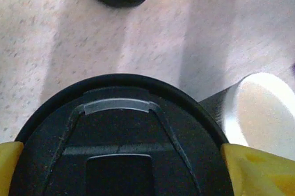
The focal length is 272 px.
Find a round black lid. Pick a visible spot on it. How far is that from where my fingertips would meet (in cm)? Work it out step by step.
Where the fingertips would meet: at (121, 158), depth ≈ 9.3 cm
Round black lid: at (117, 160), depth ≈ 8.9 cm
Forward = object depth - fingertip depth = 8.9 - 9.3 = -0.4 cm
Right of the fingertips ≈ -0.1 cm
Down from the fingertips ≈ -0.1 cm
Total distance = √(forward² + right² + down²) = √((-0.4)² + (-0.1)² + (-0.1)²) = 0.4 cm
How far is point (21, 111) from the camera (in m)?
0.258
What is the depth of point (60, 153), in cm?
8.9
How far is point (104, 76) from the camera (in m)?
0.106
